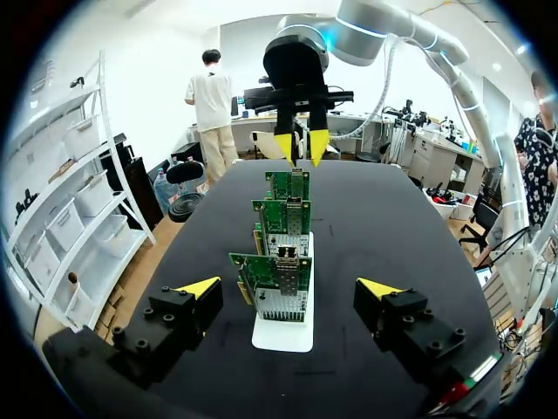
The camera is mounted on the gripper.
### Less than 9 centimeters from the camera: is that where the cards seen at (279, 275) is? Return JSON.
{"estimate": false}

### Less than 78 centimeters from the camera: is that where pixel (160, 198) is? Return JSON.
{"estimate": false}

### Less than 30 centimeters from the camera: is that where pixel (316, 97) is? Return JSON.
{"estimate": true}

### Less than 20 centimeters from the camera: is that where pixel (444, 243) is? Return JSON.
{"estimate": false}

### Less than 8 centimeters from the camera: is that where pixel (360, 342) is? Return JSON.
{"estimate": false}

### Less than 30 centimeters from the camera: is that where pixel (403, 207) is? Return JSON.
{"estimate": false}

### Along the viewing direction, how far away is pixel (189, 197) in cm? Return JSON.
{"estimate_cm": 124.9}

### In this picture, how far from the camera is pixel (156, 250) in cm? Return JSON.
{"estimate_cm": 130.6}

